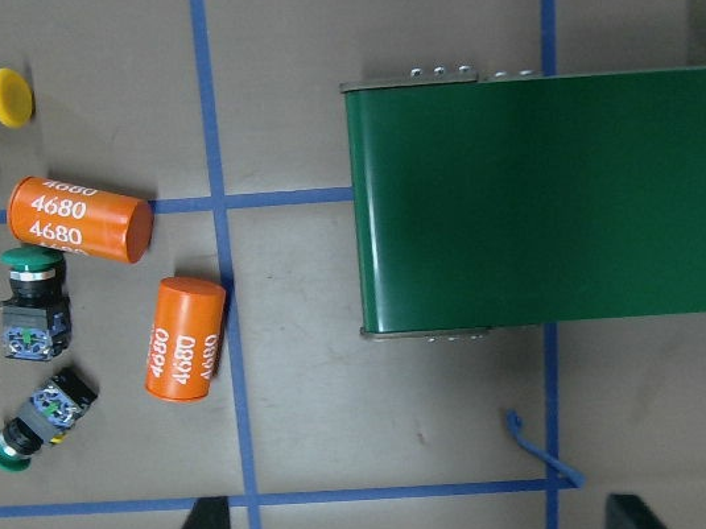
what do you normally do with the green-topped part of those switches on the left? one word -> press
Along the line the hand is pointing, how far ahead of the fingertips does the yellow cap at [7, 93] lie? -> 10.3 in
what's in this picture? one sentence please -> a grey surface marked with blue lines holds a big green case, two orange cylinders labelled 4680, two push-button switches with green tops, a round yellow piece and a blue strip, with dark gripper tips at the bottom edge.
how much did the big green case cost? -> i can't tell the price of the green case from a photo.
